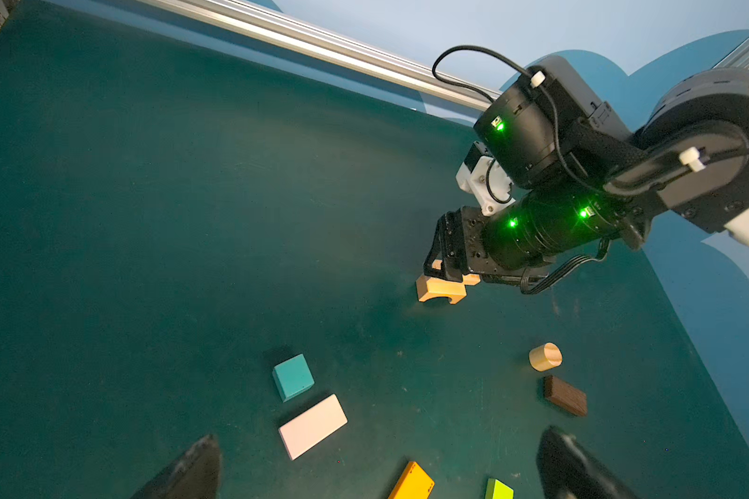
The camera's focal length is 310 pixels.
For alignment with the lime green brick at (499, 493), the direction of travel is right.
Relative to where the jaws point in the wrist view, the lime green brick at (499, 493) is 271 mm down.
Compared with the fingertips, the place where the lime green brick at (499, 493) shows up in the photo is lower.
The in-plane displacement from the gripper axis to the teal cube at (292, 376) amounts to 79 mm to the left and 137 mm down.
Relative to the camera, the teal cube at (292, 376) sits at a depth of 301 mm.
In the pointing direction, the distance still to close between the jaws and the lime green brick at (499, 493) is 137 mm.
